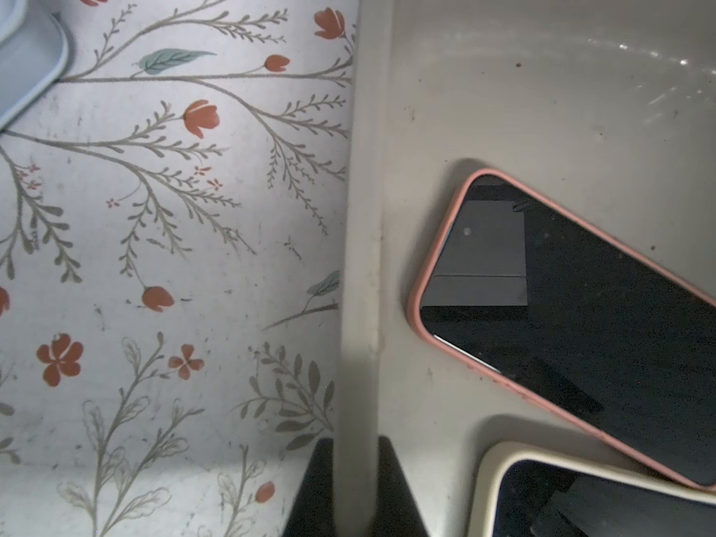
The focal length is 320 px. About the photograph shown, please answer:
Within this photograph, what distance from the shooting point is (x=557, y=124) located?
0.15 m

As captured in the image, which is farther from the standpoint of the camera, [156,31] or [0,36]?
[156,31]

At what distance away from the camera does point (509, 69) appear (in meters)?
0.15

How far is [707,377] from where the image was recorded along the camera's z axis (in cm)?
13.1

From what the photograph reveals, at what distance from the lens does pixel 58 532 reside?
11.1 centimetres

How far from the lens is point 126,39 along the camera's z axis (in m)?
0.14

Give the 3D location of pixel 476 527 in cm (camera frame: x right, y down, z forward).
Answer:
(4.2, 8.6, 11.6)

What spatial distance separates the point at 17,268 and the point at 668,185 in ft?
0.90

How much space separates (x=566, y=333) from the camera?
0.13 m

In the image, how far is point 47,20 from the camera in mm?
122

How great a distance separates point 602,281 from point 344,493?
12.6cm

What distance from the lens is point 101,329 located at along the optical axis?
0.12 meters

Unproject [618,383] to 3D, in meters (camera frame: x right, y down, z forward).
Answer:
(0.099, 0.041, 0.127)

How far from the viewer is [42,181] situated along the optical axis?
0.13 meters

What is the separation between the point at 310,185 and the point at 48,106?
0.368 ft

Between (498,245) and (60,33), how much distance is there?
194mm

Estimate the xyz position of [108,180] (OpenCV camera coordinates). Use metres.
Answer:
(-0.103, -0.034, 0.131)

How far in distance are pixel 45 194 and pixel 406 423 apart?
166 millimetres

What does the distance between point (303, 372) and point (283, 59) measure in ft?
0.43

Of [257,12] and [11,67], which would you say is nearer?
[11,67]

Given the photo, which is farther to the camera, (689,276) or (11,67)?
(689,276)
